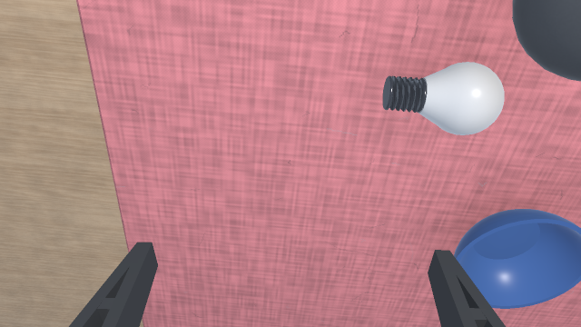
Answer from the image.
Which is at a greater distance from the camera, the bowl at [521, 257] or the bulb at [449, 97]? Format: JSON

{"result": "bowl"}

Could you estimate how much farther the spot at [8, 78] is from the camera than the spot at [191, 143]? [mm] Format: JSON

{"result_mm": 670}

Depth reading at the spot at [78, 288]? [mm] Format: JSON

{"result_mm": 1351}

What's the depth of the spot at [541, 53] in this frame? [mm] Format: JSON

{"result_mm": 163}

